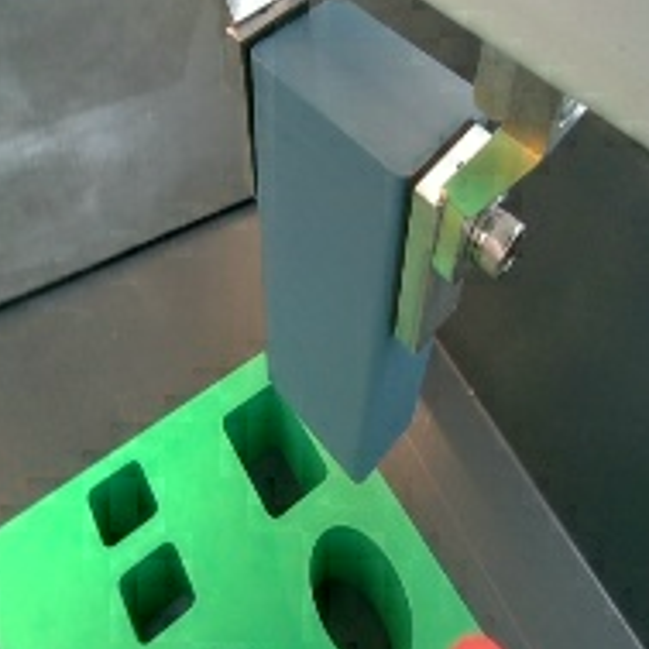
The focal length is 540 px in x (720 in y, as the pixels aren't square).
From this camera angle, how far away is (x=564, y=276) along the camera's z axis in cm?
29.4

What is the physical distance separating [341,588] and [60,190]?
0.931 feet

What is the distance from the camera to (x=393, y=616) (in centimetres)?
26.0

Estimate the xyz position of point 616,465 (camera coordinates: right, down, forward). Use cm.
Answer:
(15.4, 5.6, 28.2)

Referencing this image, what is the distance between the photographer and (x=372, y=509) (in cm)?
25.8

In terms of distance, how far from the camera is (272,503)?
12.22 inches

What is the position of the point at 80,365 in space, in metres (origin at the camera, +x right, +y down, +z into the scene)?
(-0.161, 0.021, 0.351)

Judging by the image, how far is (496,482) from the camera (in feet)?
1.063

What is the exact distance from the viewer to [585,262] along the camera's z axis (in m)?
0.283

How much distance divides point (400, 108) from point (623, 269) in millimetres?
200

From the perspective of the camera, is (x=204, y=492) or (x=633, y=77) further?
(x=204, y=492)

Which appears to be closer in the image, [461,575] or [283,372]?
[283,372]

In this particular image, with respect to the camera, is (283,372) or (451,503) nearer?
(283,372)

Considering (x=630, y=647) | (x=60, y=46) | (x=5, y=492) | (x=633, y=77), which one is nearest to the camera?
(x=633, y=77)

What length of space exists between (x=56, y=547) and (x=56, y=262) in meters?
0.191

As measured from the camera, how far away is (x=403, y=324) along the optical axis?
135 mm

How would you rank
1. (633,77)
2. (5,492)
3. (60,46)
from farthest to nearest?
(60,46), (5,492), (633,77)

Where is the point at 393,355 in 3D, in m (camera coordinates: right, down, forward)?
(0.019, 0.007, 0.151)

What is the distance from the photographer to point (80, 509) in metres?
0.250

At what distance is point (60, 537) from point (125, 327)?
14.6 cm

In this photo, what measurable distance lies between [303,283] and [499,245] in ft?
0.202

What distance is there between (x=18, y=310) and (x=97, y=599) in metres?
0.208

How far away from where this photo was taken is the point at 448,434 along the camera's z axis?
1.115 feet
